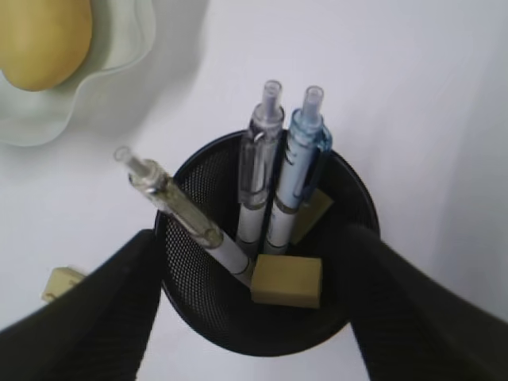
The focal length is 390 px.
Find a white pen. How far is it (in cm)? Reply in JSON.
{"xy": [309, 136], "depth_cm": 13.1}
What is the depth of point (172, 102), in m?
0.255
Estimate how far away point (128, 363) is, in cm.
9.4
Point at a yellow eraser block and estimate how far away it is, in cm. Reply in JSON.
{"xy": [64, 278], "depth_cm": 24.5}
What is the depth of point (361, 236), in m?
0.109
